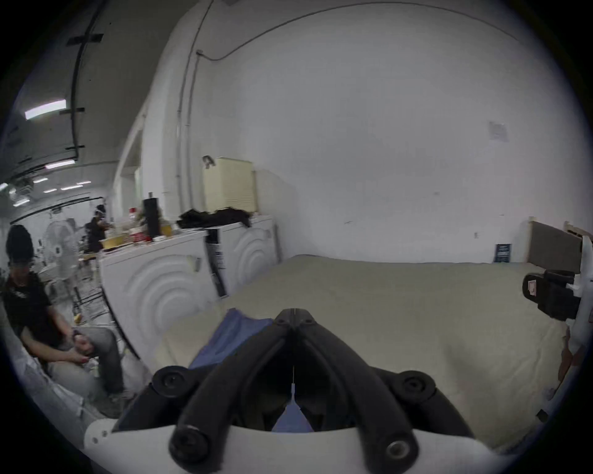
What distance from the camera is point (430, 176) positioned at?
0.896 metres

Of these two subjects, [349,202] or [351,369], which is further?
[349,202]

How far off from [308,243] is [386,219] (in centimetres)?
63.7

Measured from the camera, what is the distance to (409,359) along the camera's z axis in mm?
337

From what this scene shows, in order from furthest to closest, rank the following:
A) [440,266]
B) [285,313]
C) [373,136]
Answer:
[373,136]
[440,266]
[285,313]

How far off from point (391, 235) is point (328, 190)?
555mm

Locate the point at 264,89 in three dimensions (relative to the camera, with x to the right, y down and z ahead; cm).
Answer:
(-31.3, -142.9, 127.1)

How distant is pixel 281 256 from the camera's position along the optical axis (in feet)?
5.148

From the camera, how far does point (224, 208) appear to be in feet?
3.701

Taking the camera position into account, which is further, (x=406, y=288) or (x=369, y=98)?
(x=369, y=98)

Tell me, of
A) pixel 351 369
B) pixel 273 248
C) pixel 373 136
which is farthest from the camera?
pixel 273 248

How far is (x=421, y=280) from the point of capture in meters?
0.740

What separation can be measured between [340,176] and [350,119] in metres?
0.445

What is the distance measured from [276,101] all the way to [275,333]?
174.0cm

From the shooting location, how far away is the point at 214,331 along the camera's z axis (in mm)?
541

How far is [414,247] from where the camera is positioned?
40.99 inches

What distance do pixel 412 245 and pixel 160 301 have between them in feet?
4.870

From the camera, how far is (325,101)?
108.6 centimetres

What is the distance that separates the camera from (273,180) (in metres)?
1.444

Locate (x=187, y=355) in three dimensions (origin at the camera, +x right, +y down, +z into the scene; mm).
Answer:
(-358, 385, 415)

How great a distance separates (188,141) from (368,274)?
6.600 ft

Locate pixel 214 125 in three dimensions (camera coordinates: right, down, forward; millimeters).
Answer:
(-972, -1326, 1639)

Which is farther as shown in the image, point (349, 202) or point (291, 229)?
point (291, 229)
